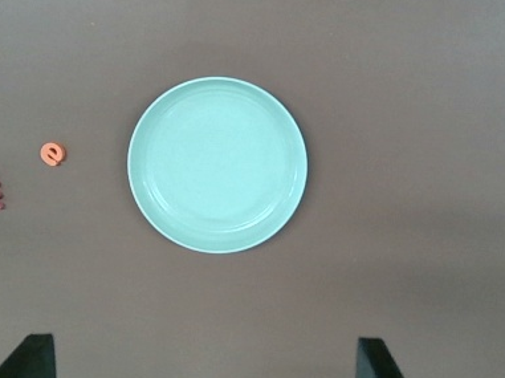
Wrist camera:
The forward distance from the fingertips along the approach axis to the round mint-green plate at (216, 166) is 428 millimeters.
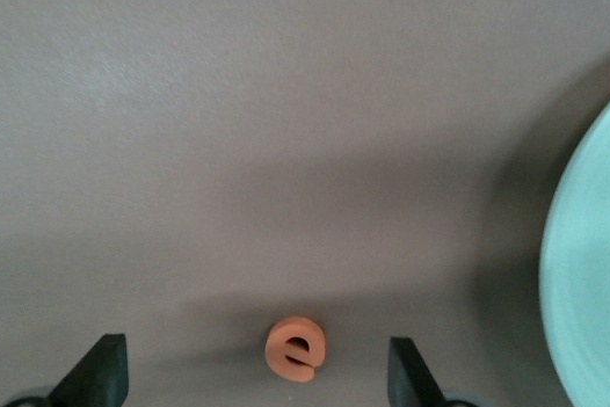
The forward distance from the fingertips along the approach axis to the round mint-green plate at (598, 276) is 16 millimeters.
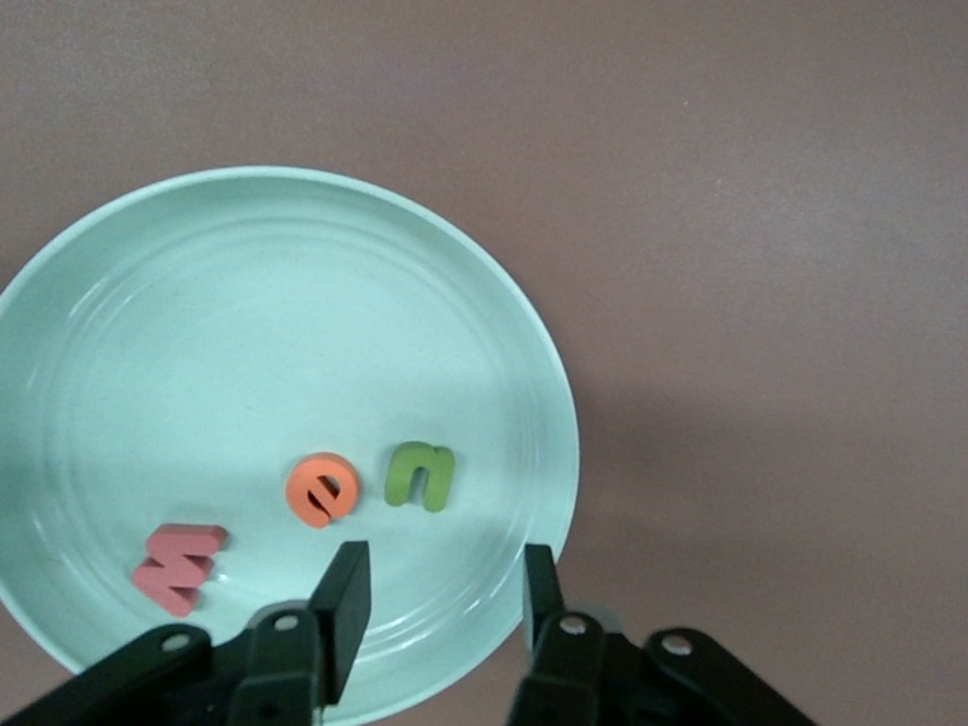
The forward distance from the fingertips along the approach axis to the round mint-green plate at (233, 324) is 47 millimeters.
